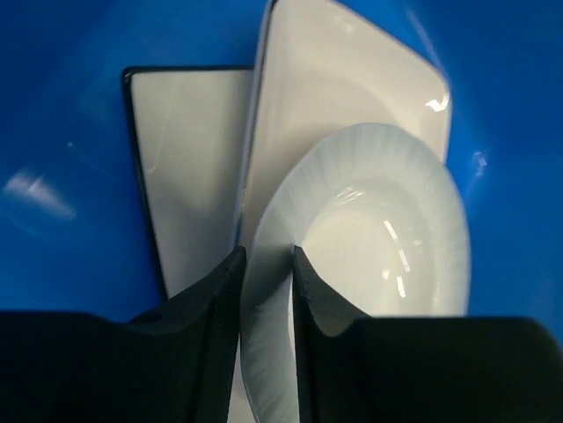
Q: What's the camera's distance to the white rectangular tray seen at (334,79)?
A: about 18.1 centimeters
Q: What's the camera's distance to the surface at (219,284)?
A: about 10.0 centimeters
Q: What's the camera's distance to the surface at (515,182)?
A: about 31.3 centimeters
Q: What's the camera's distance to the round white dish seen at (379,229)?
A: about 20.1 centimeters
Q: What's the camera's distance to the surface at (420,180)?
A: about 19.0 centimeters
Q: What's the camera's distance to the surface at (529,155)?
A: about 30.9 centimeters
